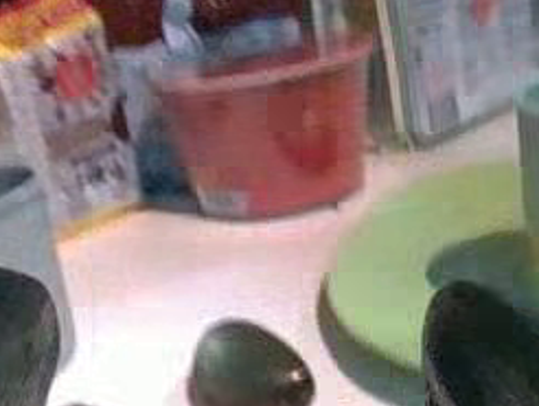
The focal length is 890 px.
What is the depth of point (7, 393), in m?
0.081
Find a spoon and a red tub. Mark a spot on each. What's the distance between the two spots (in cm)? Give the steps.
Spoon: at (253, 385), depth ≈ 31.1 cm
Red tub: at (266, 128), depth ≈ 47.5 cm
Difference in the image plane ≈ 11.1 cm
Depth difference = 47.5 − 31.1 = 16.4 cm
Distance = √(difference in the image plane² + depth difference²) = √(11.1² + 16.4²) = 19.8 cm
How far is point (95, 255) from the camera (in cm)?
49.7
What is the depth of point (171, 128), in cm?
51.2
